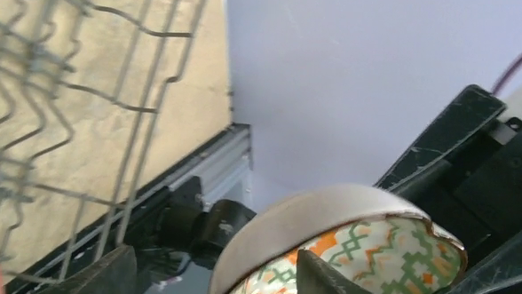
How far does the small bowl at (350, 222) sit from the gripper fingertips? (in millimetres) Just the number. 52
